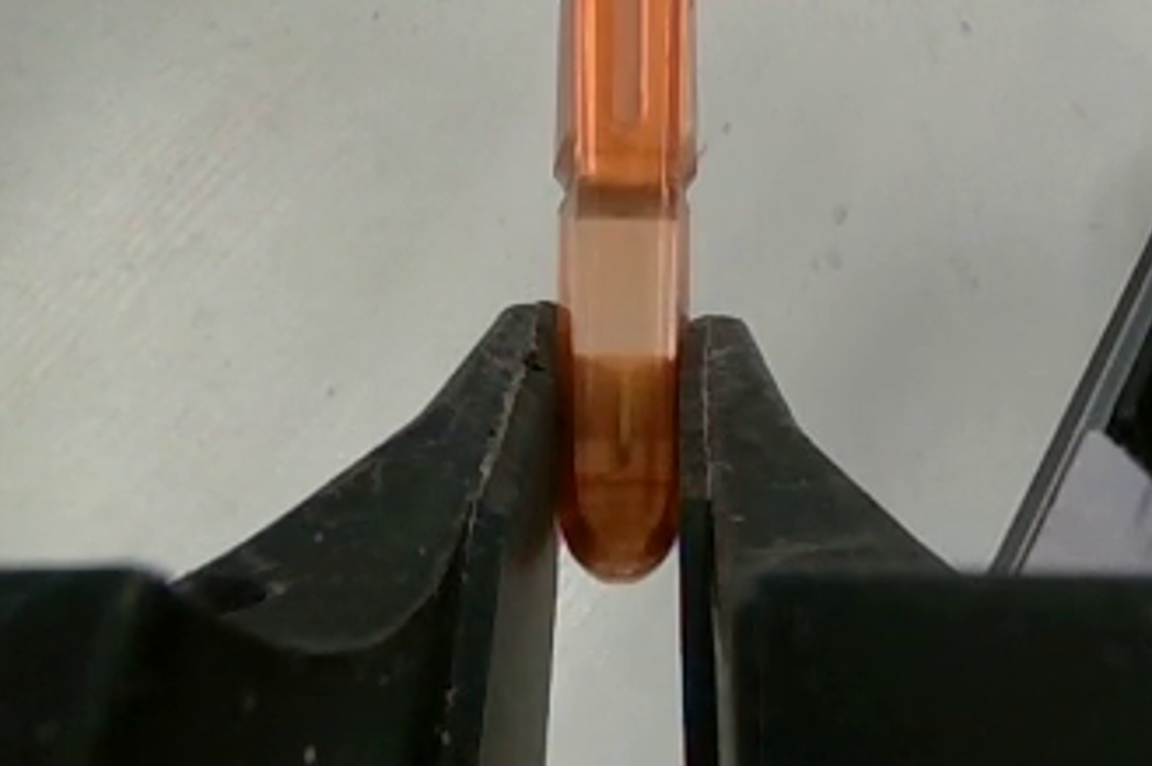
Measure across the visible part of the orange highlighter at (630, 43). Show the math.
Real size: about 1.3 cm
Endpoints: (561, 43), (691, 43)
Size in pixels = 691 - 561 = 130 px
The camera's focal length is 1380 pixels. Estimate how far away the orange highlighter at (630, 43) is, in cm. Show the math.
Depth = focal length * real size / size in pixels = 1380 * 1.3 / 130 = 13.8 cm
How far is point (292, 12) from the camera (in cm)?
39.3
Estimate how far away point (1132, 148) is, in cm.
52.7
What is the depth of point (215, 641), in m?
0.042
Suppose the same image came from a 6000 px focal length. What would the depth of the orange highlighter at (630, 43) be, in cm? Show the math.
Depth = focal length * real size / size in pixels = 6000 * 1.3 / 130 = 60.0 cm
